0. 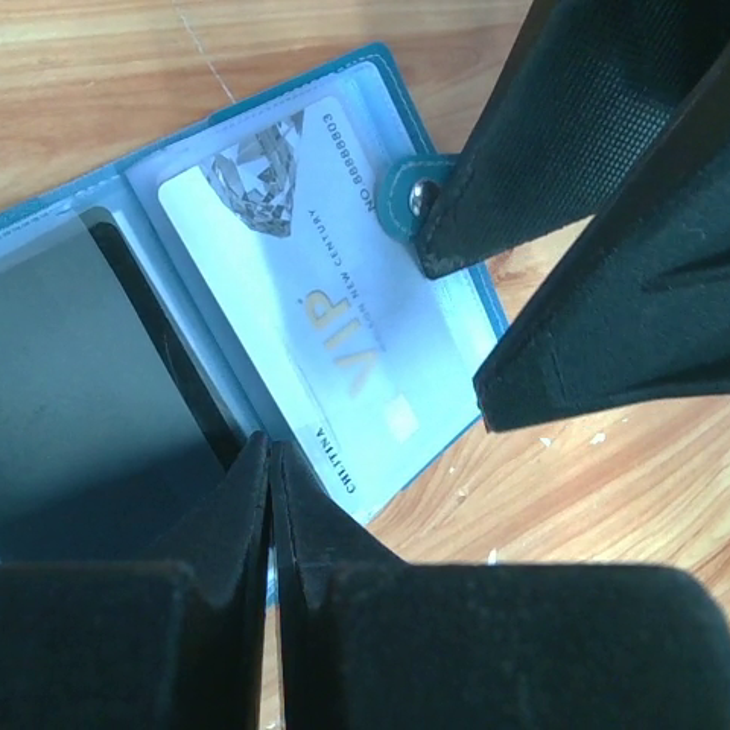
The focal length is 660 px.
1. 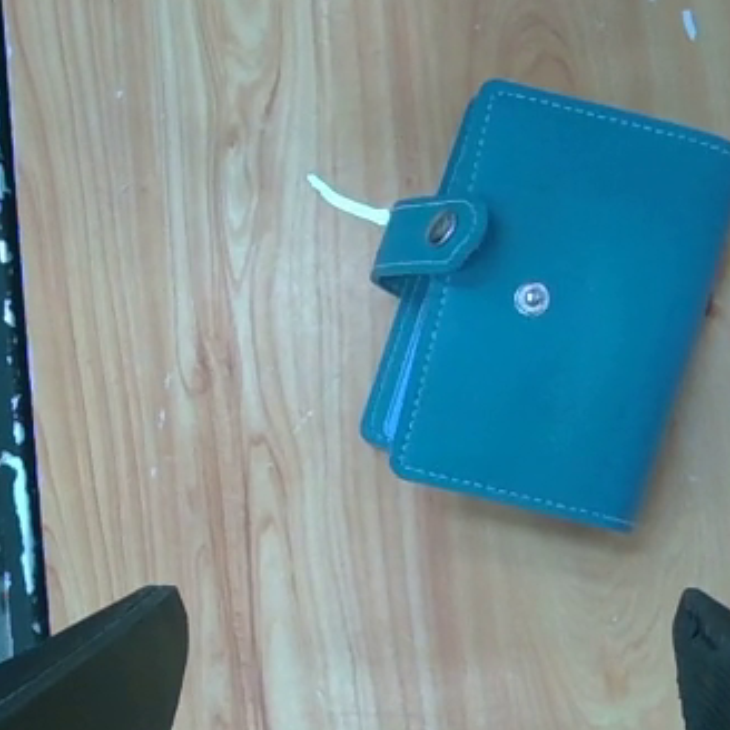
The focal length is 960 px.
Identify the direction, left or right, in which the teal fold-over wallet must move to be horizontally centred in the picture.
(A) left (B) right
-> A
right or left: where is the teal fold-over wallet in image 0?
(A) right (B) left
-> B
